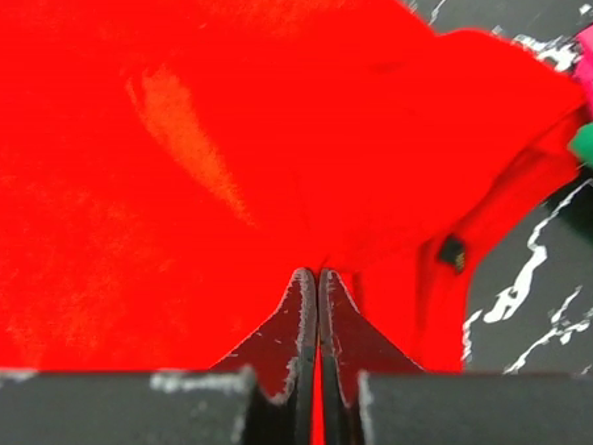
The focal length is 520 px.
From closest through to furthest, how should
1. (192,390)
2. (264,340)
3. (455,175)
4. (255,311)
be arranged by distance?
(192,390) → (264,340) → (455,175) → (255,311)

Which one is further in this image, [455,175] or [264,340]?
[455,175]

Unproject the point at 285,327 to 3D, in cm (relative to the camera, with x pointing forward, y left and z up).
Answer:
(10.2, 0.2, -2.1)

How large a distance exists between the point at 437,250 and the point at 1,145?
0.24 meters

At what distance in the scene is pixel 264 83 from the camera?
27.7cm

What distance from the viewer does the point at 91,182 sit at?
11.24 inches

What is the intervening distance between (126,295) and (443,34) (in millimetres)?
223

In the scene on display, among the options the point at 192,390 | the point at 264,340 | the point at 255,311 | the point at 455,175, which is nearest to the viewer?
the point at 192,390

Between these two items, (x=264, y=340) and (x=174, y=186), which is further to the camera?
(x=174, y=186)

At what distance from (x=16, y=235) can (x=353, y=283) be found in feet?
0.61

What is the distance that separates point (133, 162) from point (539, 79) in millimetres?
222

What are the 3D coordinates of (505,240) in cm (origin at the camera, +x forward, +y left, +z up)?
(29.1, -12.1, -1.0)

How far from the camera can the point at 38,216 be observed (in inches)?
11.23

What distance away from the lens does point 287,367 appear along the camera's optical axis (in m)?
0.08

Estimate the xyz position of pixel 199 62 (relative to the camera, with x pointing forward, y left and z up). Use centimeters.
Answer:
(27.8, 5.2, 8.6)

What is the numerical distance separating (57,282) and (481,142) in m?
0.24

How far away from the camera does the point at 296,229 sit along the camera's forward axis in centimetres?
27.9

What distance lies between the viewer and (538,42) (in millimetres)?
281

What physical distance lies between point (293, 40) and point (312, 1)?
2.2 cm

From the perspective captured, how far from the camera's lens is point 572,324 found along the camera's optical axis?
0.967 feet

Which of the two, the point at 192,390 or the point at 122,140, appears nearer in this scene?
the point at 192,390

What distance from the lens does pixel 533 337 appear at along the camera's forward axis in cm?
29.5

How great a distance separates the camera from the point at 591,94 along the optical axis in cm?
26.1
